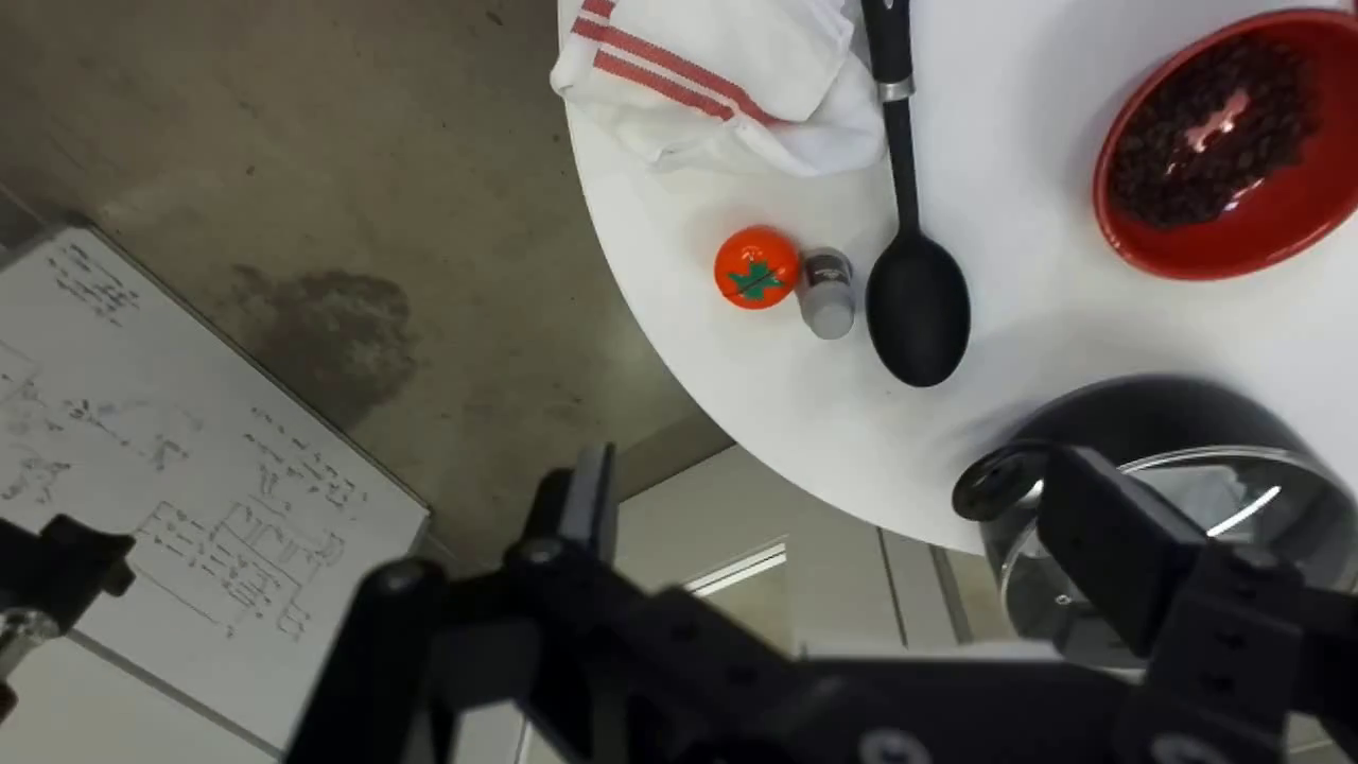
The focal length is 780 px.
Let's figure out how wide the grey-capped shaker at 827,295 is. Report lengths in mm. 38
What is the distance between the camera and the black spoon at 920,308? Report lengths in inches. 21.4
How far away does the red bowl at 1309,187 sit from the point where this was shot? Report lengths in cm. 48.7
